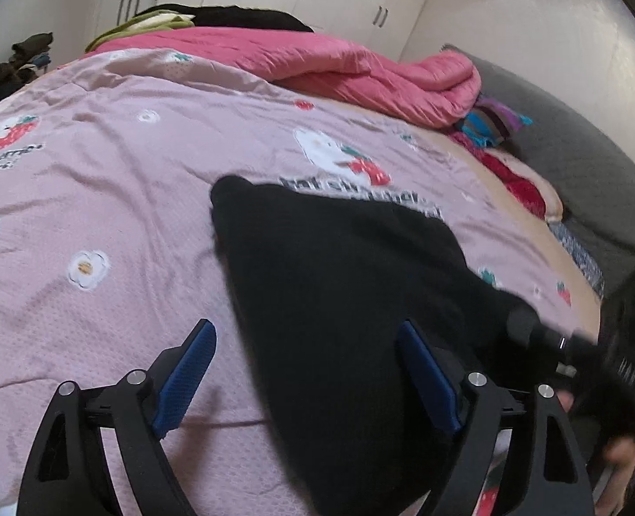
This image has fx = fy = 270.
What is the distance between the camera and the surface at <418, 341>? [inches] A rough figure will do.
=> around 4 inches
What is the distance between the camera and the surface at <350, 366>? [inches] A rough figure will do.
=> around 5 inches
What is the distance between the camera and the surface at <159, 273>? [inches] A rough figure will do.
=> around 7 inches
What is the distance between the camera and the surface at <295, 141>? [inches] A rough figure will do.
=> around 15 inches
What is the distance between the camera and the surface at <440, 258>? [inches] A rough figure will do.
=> around 7 inches
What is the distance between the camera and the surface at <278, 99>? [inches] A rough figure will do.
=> around 19 inches
